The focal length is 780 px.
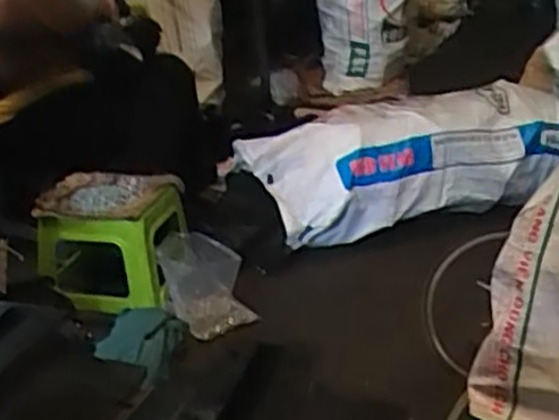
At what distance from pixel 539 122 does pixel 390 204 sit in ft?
1.642

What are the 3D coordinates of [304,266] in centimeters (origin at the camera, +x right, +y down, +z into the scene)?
(5.9, 13.4, 185.6)

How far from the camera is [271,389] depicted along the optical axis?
0.740m

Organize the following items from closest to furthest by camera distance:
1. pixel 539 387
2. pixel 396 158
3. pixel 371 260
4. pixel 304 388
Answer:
pixel 304 388, pixel 539 387, pixel 371 260, pixel 396 158

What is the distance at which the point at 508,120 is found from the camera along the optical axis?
2128 millimetres

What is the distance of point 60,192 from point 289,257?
56.1cm

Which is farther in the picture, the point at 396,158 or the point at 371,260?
the point at 396,158

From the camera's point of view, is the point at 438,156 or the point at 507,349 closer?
the point at 507,349

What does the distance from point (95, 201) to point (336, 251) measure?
582 millimetres

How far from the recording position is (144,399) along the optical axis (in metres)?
0.736

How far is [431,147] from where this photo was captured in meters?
2.021

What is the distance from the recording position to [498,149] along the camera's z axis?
2.060 metres

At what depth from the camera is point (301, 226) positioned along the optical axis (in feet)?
6.386

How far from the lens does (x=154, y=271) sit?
5.571 ft

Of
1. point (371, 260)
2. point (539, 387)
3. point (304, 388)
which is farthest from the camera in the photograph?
point (371, 260)

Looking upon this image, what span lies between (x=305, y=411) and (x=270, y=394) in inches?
1.54

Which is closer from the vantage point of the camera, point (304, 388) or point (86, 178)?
point (304, 388)

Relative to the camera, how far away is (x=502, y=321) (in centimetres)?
94.2

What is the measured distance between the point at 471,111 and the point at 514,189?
0.235m

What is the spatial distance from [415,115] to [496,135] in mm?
238

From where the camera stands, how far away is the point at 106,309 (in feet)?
5.643

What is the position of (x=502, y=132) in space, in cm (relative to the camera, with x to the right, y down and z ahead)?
(60.2, -20.9, 209.1)

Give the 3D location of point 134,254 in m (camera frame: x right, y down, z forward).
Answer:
(-0.310, 0.096, 1.675)
